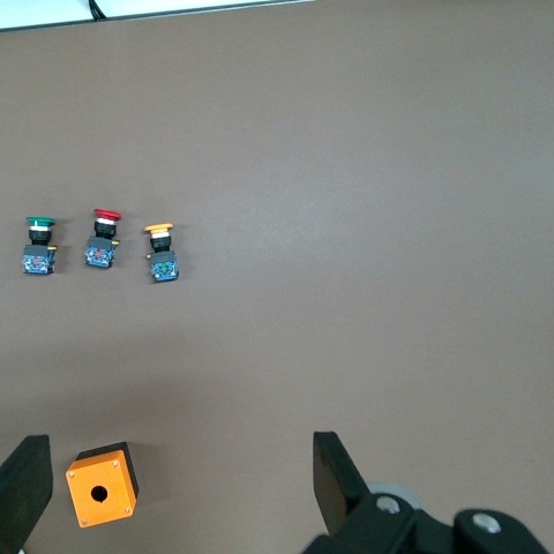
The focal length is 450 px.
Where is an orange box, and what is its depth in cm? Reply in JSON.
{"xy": [102, 484], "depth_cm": 58.3}
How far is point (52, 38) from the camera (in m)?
0.628
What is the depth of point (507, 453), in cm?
65.0
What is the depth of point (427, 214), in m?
0.639
